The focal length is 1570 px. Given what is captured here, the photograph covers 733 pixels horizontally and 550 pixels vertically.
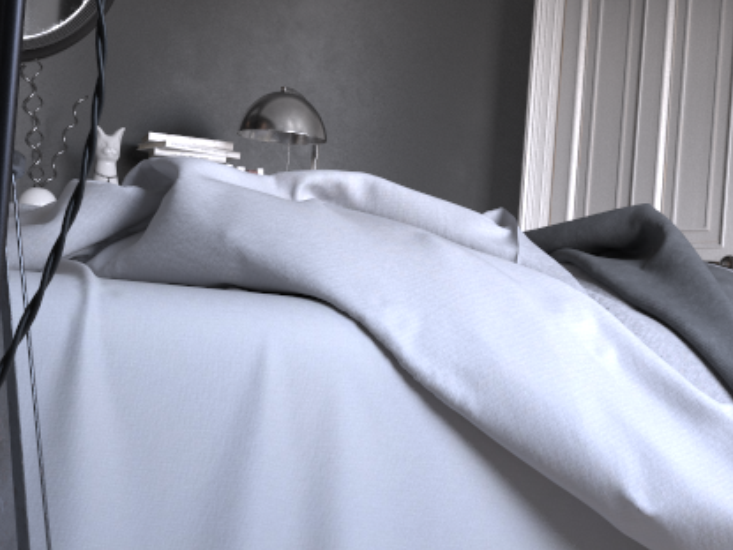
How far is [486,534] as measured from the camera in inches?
92.9

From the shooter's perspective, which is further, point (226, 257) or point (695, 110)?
point (695, 110)

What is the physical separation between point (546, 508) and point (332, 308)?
46cm

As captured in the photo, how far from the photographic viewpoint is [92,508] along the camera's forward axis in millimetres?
2094

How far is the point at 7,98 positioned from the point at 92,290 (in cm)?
140

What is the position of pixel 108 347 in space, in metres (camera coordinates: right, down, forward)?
(-0.34, 0.10, 2.12)

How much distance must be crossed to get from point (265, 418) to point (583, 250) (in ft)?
3.05

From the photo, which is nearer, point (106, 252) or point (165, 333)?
point (165, 333)

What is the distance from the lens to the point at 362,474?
2269mm

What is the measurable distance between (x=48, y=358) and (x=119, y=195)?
0.53m

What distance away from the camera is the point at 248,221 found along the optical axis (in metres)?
2.39

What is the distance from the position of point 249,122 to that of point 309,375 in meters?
3.54

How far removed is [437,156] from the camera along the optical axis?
6.70 metres

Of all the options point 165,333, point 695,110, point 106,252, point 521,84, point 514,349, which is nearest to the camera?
point 165,333

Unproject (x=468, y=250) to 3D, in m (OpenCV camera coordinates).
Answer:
(0.16, -0.04, 2.52)

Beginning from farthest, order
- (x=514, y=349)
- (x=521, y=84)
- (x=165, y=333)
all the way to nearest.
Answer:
(x=521, y=84) > (x=514, y=349) > (x=165, y=333)

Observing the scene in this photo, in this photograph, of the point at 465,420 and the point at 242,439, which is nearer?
the point at 242,439

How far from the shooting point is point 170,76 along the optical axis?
20.4 ft

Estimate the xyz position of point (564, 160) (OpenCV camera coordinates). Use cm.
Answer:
(87, -51, 689)

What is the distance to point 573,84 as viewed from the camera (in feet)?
22.6

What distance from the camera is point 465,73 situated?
22.2 ft

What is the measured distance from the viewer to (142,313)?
216 cm

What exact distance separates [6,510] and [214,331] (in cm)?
75
